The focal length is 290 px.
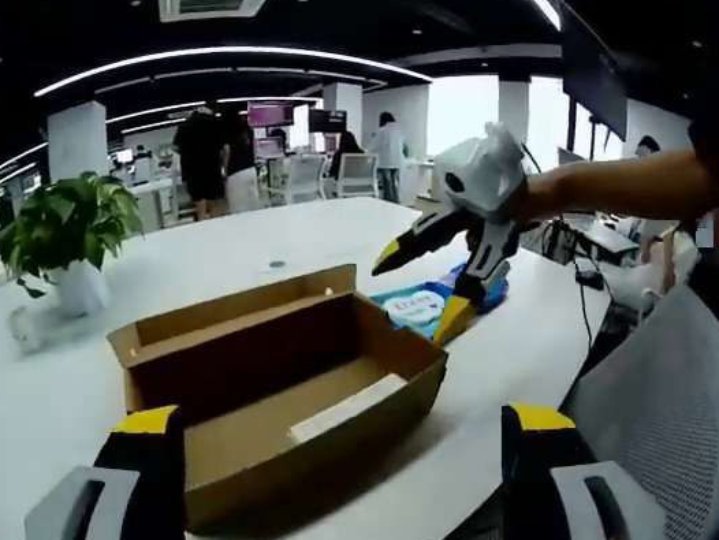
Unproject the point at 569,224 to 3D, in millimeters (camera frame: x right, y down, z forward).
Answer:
(682, -154, 751)

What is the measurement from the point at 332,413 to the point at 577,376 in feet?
1.226

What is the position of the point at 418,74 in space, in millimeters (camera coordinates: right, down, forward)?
(1269, -4043, 4903)

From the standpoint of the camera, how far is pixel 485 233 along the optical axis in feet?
0.840

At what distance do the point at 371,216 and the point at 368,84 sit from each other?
22.681 feet

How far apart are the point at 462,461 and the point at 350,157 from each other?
319.4 centimetres

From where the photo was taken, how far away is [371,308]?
344 mm

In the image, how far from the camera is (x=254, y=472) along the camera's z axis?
0.495ft

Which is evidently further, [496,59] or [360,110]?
[360,110]

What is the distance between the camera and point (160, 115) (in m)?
4.671

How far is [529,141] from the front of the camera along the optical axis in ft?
13.375

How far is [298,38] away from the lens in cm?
350.1

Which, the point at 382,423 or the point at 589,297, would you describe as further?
the point at 589,297

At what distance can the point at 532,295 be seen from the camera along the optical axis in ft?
1.800

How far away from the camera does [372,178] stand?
3319 millimetres

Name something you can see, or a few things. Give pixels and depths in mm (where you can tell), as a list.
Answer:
- pack [417,305]: 448 mm
- box [280,397]: 307 mm
- potted plant [67,238]
- grey mesh chair [663,408]
- white table [21,408]

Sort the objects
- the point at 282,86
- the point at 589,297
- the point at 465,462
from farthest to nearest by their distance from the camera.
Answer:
the point at 282,86
the point at 589,297
the point at 465,462

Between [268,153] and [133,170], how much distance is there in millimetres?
3090
